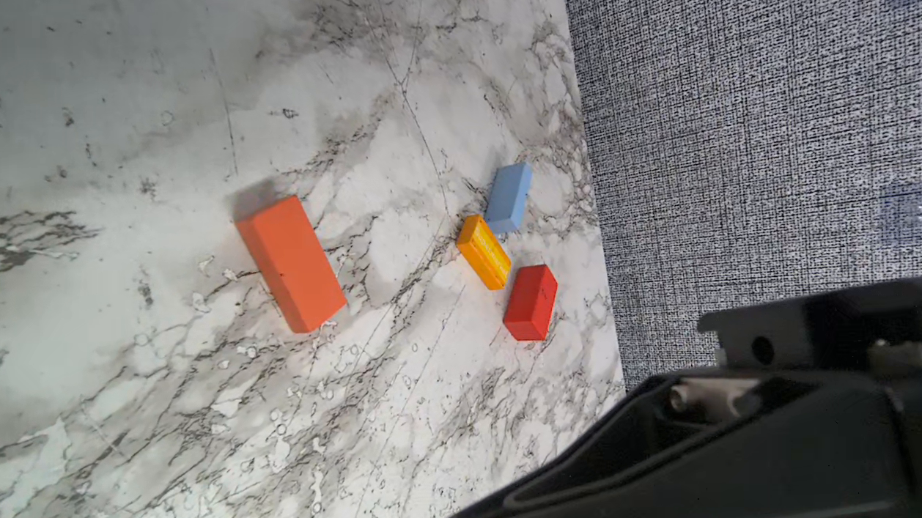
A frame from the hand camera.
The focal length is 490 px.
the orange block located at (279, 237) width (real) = 31 millimetres
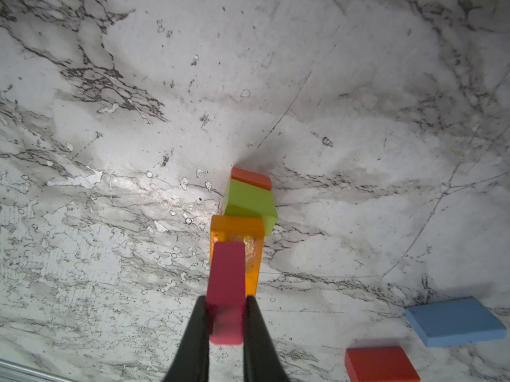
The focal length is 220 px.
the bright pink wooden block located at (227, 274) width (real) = 15 millimetres
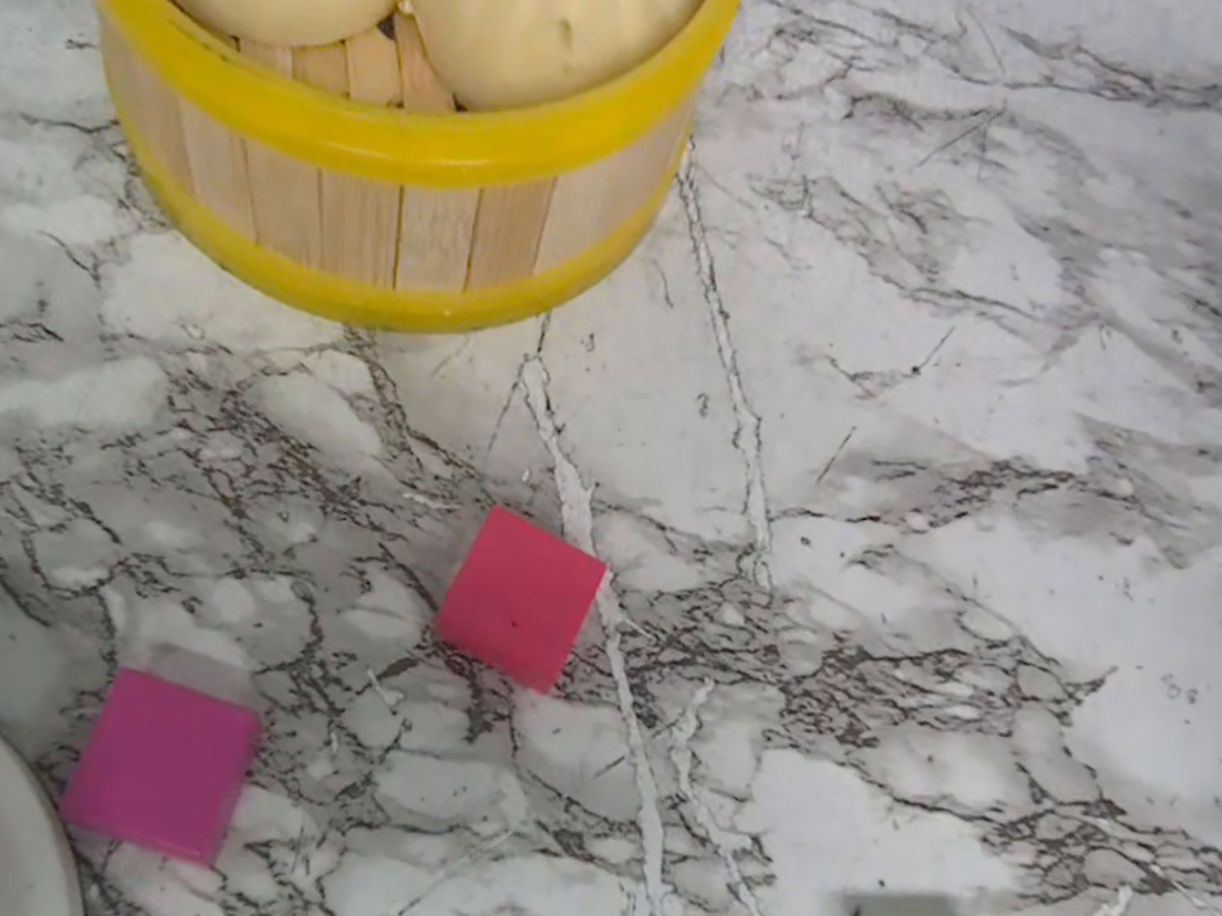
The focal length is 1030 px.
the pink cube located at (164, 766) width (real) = 31 millimetres
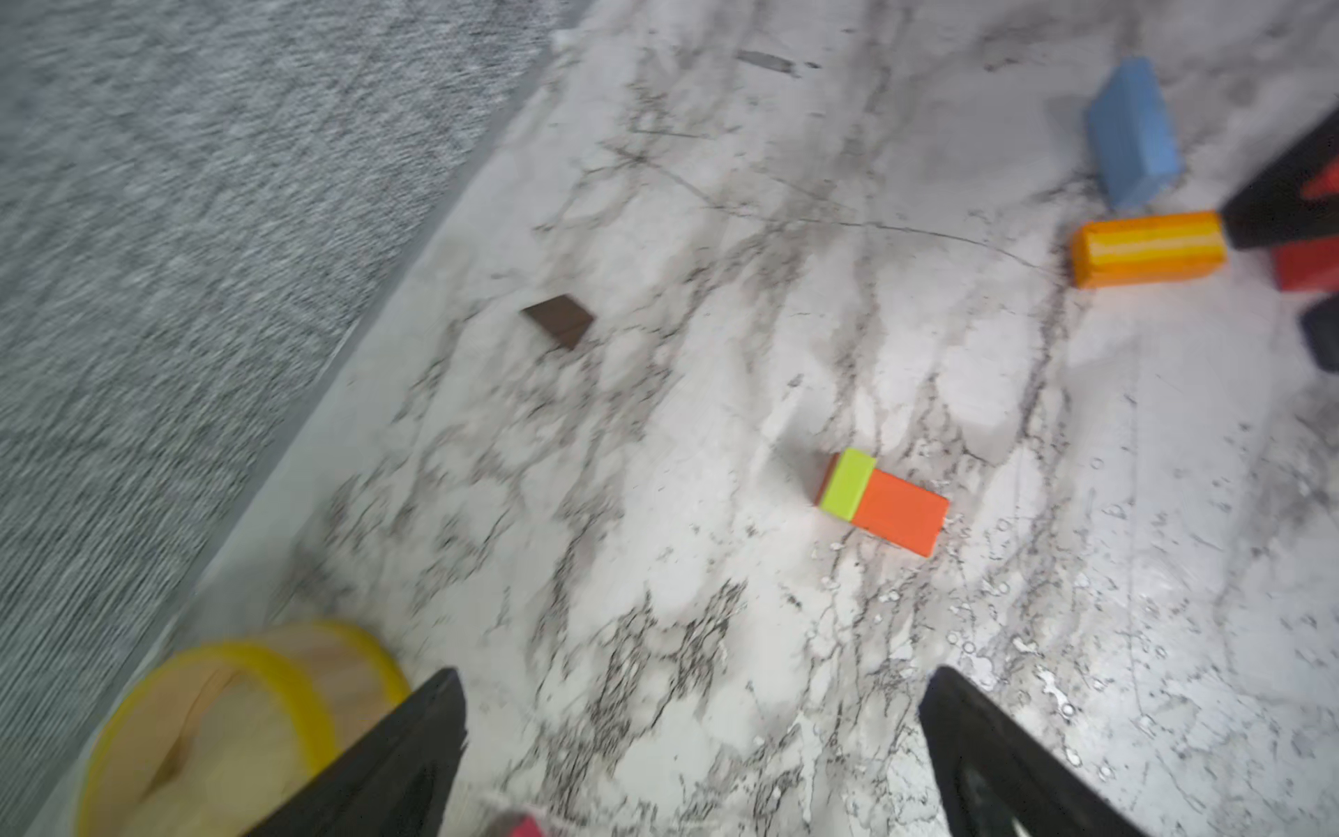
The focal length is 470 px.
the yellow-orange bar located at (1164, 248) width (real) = 30 millimetres
